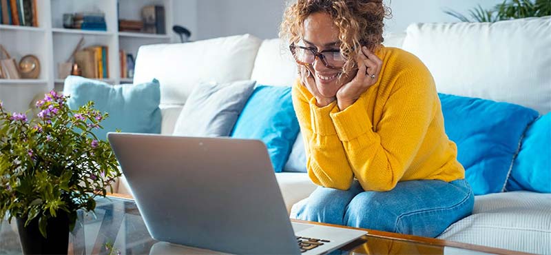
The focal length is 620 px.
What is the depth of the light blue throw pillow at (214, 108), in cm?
258.2
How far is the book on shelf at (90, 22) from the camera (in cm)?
428.1
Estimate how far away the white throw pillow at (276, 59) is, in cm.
264.5
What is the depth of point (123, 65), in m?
4.52
